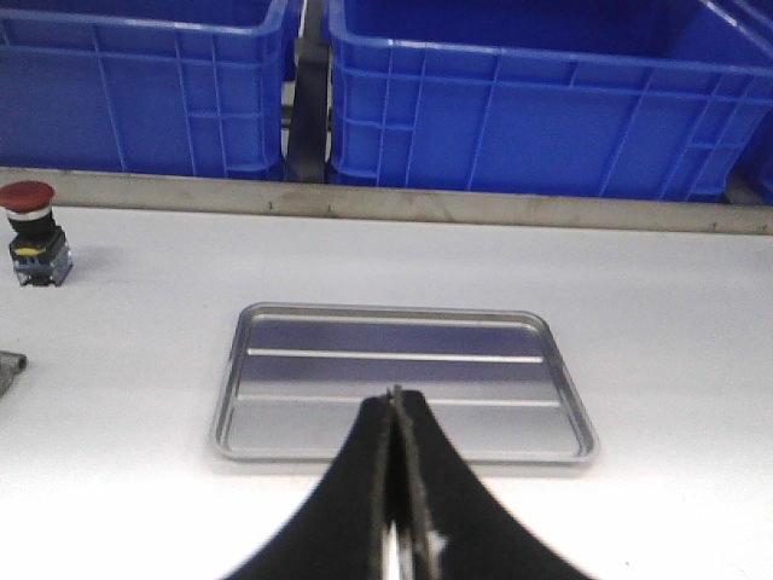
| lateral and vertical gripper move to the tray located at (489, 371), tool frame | 7.1 centimetres right, then 14.2 centimetres down |
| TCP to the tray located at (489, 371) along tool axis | 27.6 centimetres |
